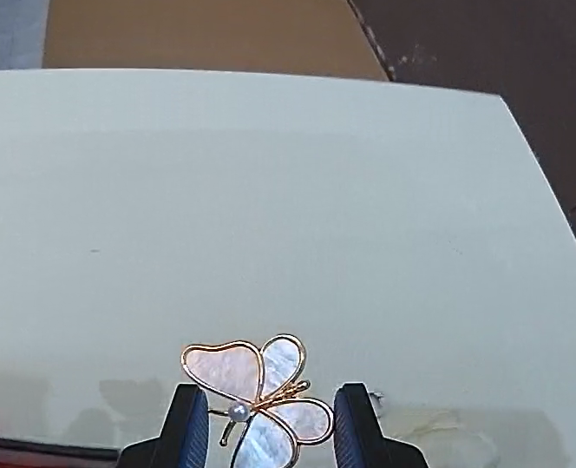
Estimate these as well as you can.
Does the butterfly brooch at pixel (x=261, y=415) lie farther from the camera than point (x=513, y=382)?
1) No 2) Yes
1

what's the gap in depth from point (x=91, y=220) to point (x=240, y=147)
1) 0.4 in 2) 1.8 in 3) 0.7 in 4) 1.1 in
2

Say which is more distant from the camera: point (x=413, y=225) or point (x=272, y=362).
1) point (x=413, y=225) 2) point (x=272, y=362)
1

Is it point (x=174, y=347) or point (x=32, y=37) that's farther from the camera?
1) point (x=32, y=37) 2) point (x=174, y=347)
1

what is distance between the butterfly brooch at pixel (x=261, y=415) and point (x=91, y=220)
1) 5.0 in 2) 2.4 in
1

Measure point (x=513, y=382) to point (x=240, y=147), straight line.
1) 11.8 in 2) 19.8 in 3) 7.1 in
3

